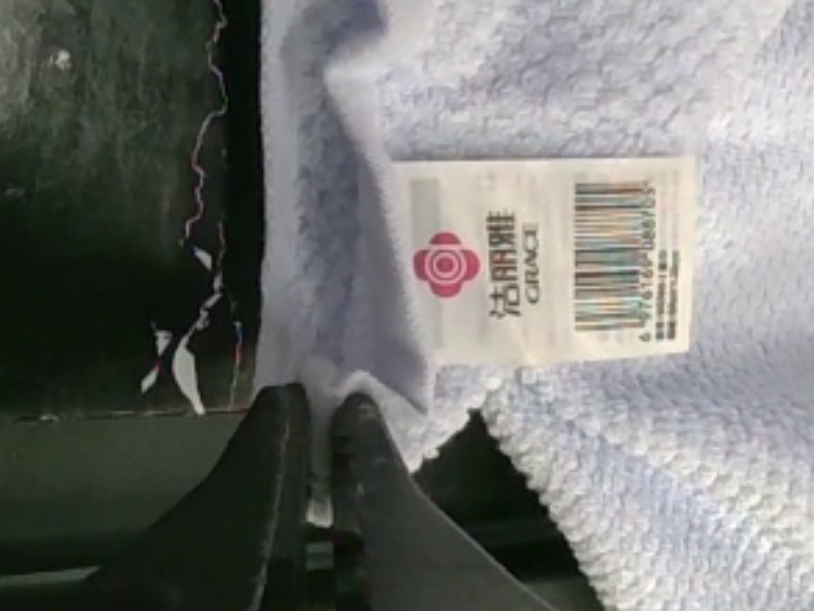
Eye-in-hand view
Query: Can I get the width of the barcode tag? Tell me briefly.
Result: The barcode tag is approximately 2.9 cm in width.
